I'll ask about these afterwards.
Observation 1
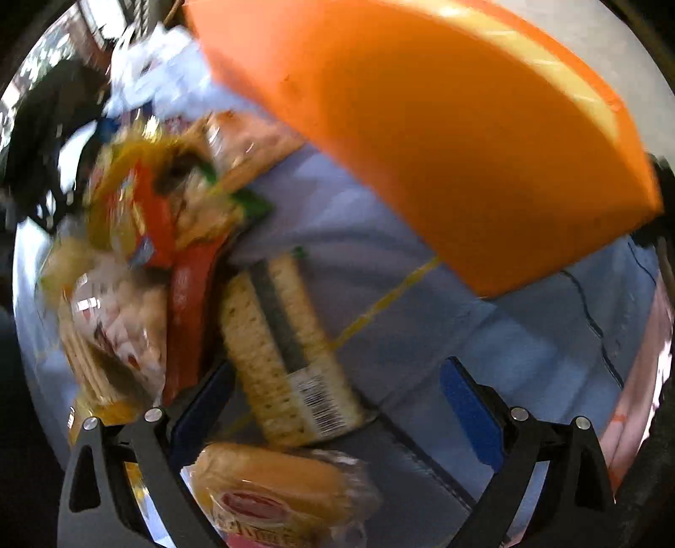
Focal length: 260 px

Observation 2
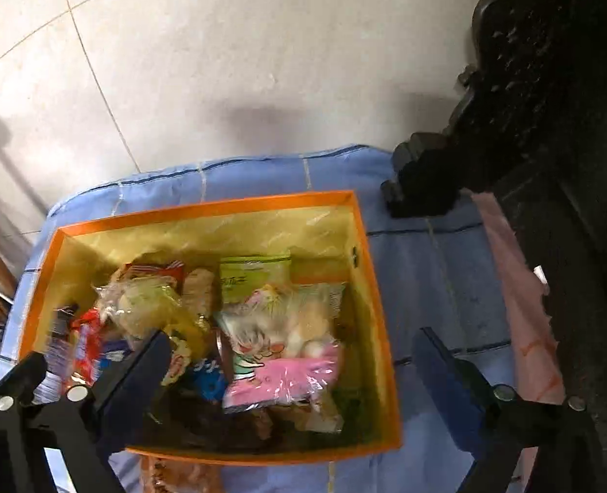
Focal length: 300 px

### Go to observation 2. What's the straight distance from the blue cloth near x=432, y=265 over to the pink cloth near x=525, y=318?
about 0.143 m

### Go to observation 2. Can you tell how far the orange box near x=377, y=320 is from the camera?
about 0.192 m

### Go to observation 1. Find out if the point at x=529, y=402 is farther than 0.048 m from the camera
yes

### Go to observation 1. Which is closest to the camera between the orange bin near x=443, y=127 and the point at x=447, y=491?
the orange bin near x=443, y=127

